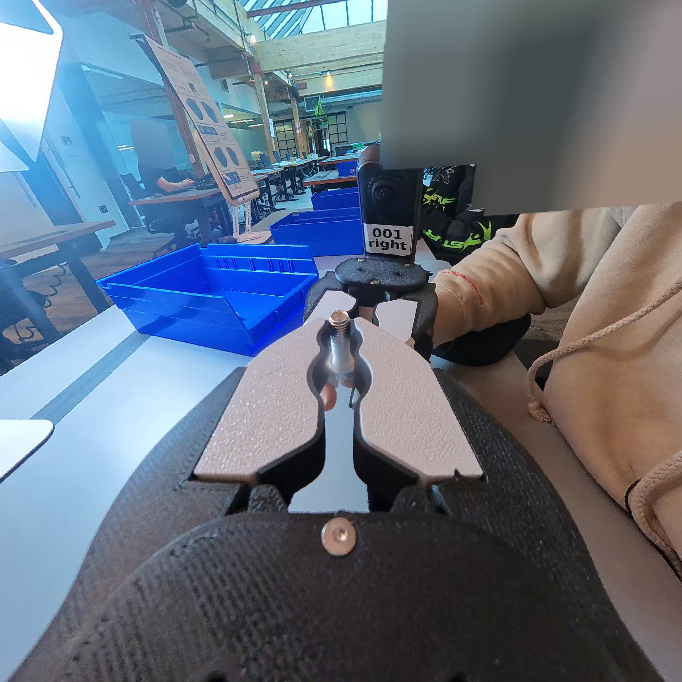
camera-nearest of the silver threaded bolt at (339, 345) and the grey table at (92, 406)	silver threaded bolt
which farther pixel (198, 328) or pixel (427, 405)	pixel (198, 328)
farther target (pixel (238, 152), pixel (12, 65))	pixel (238, 152)
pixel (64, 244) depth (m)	1.68
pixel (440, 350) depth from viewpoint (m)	0.36
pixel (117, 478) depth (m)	0.27
